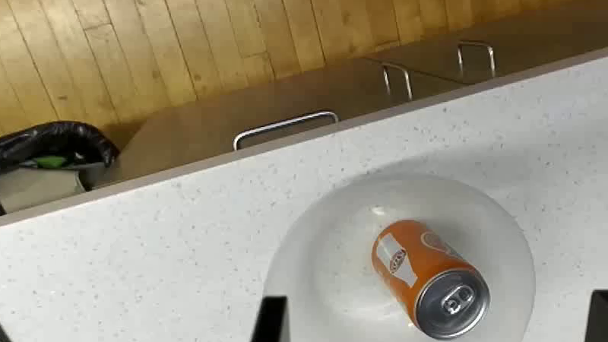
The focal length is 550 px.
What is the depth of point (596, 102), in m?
0.45
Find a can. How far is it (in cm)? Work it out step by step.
Pixel: (435, 283)
Endpoints: (402, 304), (455, 251)
Size in pixels = sqrt((455 - 402)^2 + (304 - 251)^2) = 75 px
True size ≈ 5.1 cm
Distance from the camera = focal length * true size / size in pixels = 550 * 5.1 / 75 = 37.4 cm
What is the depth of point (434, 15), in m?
1.23
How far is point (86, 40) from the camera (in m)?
1.13
